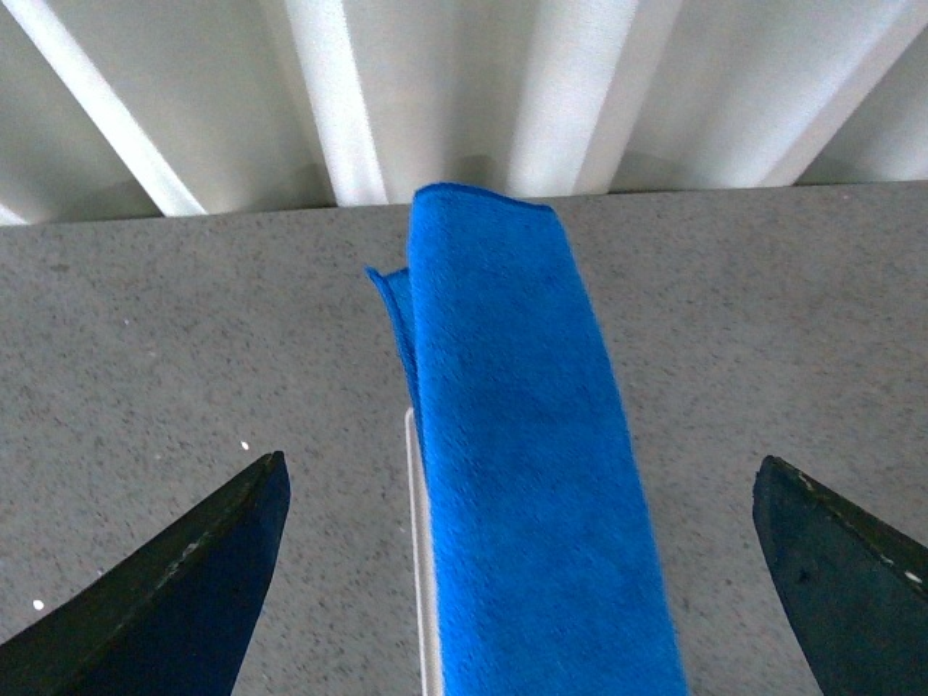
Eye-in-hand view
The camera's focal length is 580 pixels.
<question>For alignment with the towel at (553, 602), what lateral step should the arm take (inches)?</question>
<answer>0.9 inches to the right.</answer>
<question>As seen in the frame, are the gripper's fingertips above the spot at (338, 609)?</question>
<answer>Yes.</answer>
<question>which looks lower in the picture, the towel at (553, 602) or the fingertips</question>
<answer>The towel at (553, 602).</answer>
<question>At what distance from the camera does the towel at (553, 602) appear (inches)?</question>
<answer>Around 7.9 inches.</answer>
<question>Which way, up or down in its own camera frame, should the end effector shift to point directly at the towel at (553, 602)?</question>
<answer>Down.</answer>
